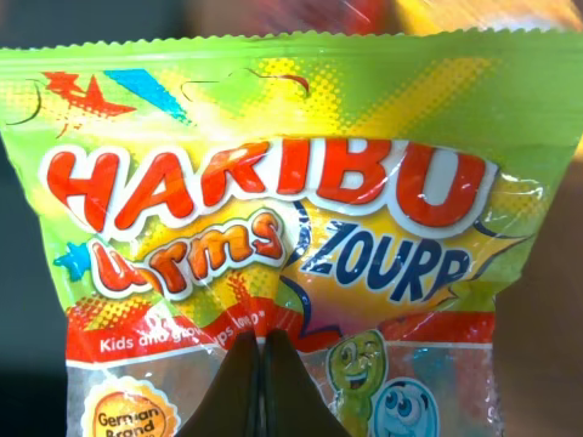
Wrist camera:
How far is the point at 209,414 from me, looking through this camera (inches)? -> 2.4 inches, roughly.
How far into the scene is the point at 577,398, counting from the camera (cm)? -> Looks like 23.5 centimetres.
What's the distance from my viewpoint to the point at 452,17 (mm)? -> About 275 millimetres.
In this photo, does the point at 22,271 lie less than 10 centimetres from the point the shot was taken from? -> no
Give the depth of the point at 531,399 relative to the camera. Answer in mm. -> Estimated at 236 millimetres.
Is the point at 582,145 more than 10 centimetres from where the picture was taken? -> yes
